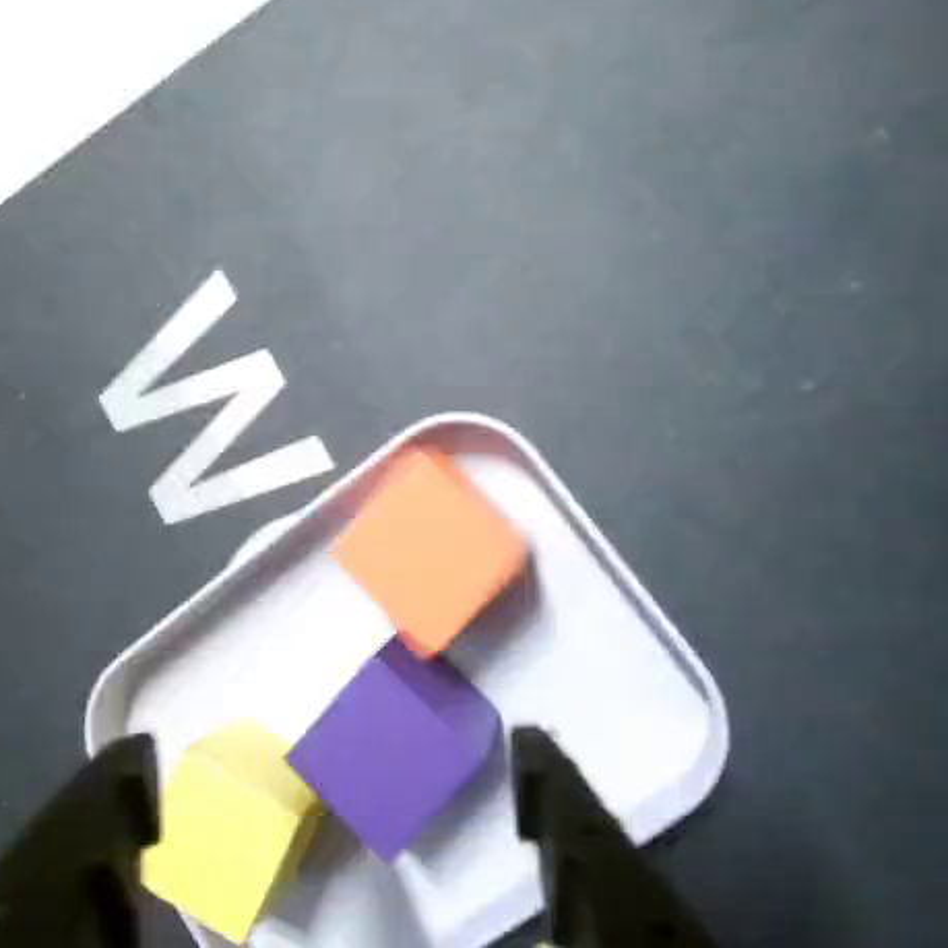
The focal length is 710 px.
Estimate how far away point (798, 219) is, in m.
0.14
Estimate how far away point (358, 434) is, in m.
0.15
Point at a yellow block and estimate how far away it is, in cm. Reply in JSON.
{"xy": [234, 823], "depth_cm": 12.2}
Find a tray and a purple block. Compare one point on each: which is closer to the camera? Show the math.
Tray: at (628, 680), depth ≈ 13.9 cm
Purple block: at (389, 752), depth ≈ 11.8 cm
Compare the depths: 11.8 < 13.9
Closer to the camera: purple block
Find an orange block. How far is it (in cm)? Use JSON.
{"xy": [432, 546], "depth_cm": 12.2}
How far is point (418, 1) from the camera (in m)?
0.15
